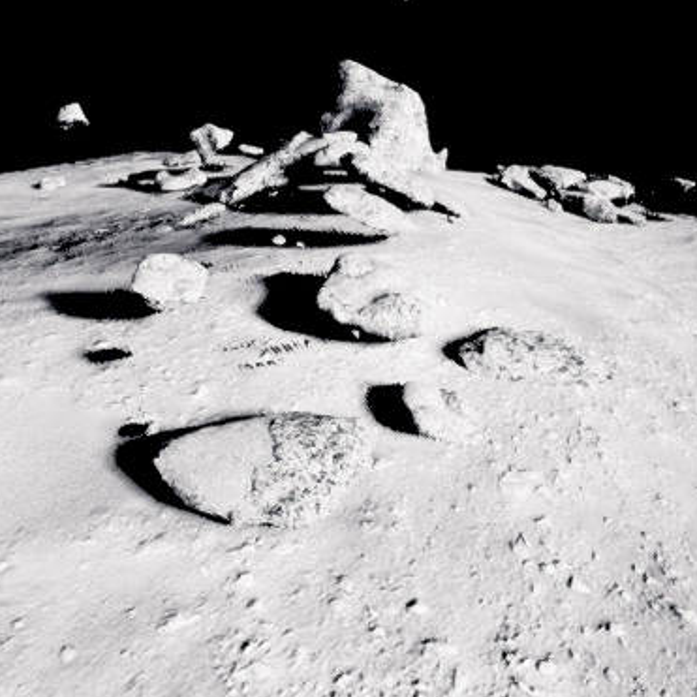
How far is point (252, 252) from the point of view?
251 inches

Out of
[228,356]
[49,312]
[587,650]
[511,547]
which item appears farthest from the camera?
[49,312]

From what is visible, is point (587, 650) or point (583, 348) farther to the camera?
point (583, 348)

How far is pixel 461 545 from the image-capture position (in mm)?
2888

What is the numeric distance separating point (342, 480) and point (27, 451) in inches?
64.6

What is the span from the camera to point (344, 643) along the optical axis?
232 cm

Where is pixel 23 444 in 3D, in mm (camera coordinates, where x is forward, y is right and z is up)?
(3185, -1703, -491)

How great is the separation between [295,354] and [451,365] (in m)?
1.11

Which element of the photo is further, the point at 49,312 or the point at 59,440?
the point at 49,312

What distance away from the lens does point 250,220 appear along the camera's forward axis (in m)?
7.94

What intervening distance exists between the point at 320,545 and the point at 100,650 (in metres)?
0.98

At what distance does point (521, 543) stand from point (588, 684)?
74cm

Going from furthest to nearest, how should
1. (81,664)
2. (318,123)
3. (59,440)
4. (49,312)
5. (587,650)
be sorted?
(318,123)
(49,312)
(59,440)
(587,650)
(81,664)

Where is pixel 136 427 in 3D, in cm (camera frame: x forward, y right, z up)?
(339, -118, -43)

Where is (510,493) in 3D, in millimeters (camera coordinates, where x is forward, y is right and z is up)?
(3224, 848, -748)

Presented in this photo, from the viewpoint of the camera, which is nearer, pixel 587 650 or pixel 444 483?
pixel 587 650

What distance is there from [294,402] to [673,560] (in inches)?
84.3

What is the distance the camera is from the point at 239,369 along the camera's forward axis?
399cm

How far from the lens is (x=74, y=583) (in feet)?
8.11

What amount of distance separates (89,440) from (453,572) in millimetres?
1988

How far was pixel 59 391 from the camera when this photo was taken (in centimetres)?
360

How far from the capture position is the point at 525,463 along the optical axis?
136 inches

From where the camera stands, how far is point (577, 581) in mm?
2745
